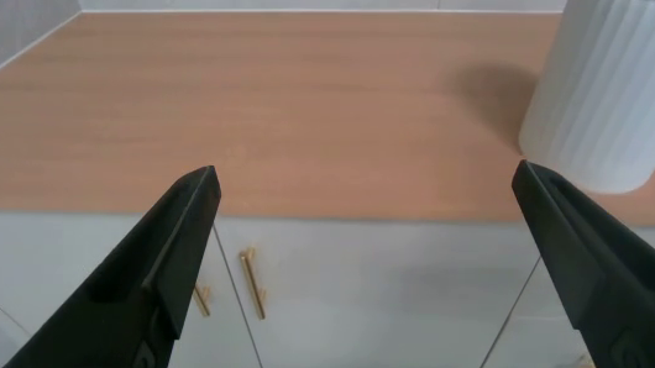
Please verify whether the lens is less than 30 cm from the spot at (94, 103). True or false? false
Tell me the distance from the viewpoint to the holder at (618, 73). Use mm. 345 mm
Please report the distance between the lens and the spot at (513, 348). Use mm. 693 mm
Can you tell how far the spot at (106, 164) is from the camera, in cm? 49.7 cm
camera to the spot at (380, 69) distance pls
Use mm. 651 mm
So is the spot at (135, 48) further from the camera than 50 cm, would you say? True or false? true
